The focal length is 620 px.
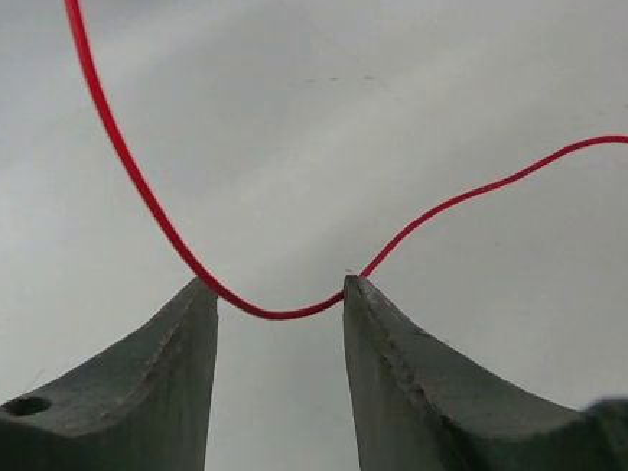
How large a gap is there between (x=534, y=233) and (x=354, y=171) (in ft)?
0.316

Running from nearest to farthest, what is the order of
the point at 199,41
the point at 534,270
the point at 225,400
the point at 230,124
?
the point at 225,400
the point at 534,270
the point at 230,124
the point at 199,41

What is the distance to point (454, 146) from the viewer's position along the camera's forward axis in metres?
0.339

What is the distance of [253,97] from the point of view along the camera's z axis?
1.193ft

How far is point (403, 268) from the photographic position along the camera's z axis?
0.307 meters

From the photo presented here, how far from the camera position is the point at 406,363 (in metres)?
0.093

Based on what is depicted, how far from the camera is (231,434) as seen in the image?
10.75 inches

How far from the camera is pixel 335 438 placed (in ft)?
0.886

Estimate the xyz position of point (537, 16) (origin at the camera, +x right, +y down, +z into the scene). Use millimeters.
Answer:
(136, -133, 381)

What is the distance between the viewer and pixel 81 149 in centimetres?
35.3

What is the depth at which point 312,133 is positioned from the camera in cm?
34.9

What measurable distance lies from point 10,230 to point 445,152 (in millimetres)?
240

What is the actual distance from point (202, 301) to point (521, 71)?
0.967ft

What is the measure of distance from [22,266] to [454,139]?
24.0cm

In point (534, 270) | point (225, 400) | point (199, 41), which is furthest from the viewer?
point (199, 41)

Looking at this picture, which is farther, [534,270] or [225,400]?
[534,270]

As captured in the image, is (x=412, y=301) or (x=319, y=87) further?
(x=319, y=87)

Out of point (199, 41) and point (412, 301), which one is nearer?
point (412, 301)

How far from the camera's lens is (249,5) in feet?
1.317

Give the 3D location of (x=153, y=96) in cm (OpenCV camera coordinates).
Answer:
(-9.7, -8.4, 36.9)

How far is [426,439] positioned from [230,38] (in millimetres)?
358

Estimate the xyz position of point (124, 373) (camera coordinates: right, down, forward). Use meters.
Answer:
(-0.027, 0.019, 0.087)

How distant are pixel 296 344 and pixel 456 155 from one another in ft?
0.440
